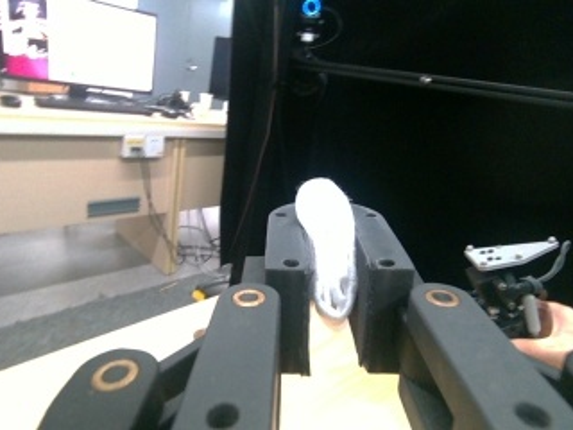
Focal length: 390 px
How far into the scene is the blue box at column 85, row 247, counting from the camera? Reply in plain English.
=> This image doesn't seem to have a blue box in it.
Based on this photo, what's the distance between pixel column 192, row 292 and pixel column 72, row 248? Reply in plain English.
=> That's roughly 68 centimeters.
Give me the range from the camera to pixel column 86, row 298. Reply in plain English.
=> Pixel column 86, row 298 sits about 153 centimeters away.
